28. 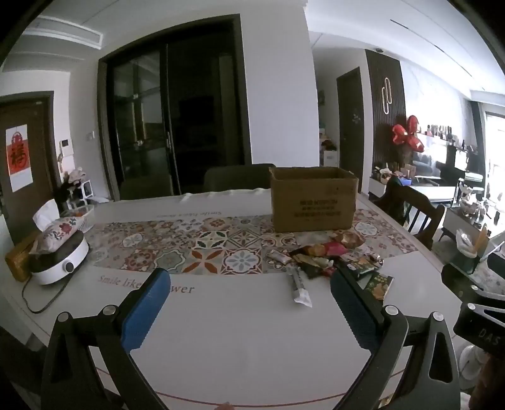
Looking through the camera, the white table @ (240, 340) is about 9.7 inches away.
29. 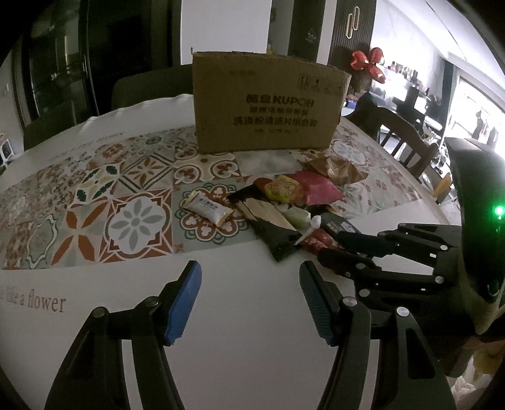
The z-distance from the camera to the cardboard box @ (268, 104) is 9.3 inches.
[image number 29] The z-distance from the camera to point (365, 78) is 70.6 inches.
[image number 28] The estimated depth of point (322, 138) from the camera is 149.8 inches.
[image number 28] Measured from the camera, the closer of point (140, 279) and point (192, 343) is point (192, 343).
